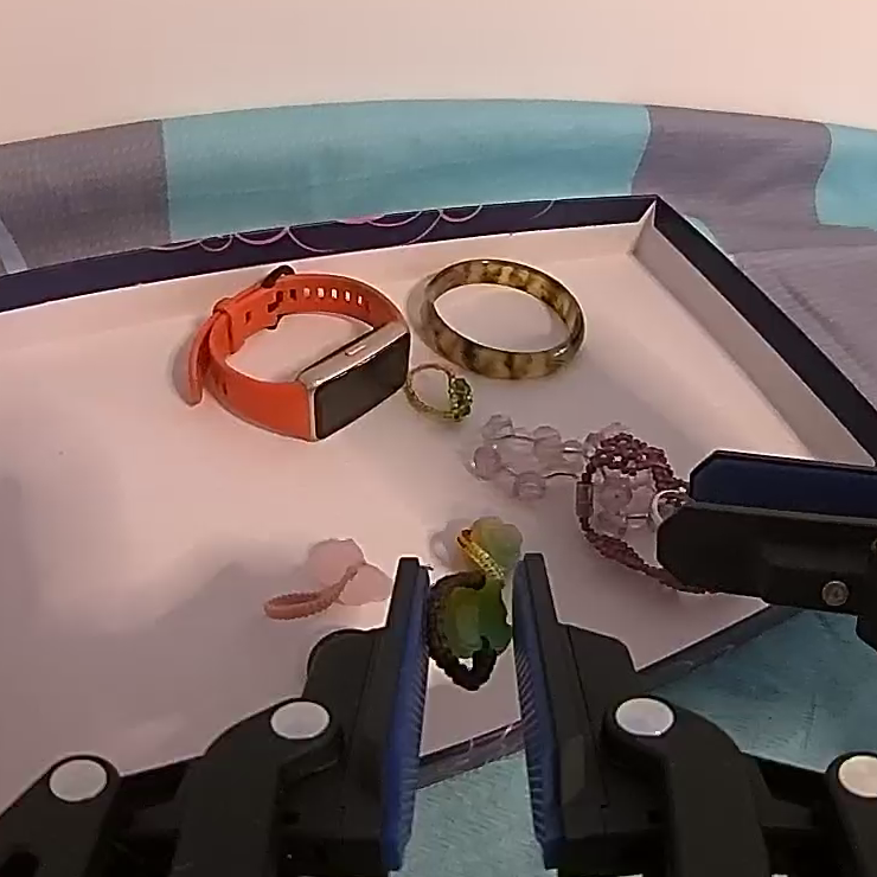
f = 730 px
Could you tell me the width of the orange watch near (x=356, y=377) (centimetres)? 7 cm.
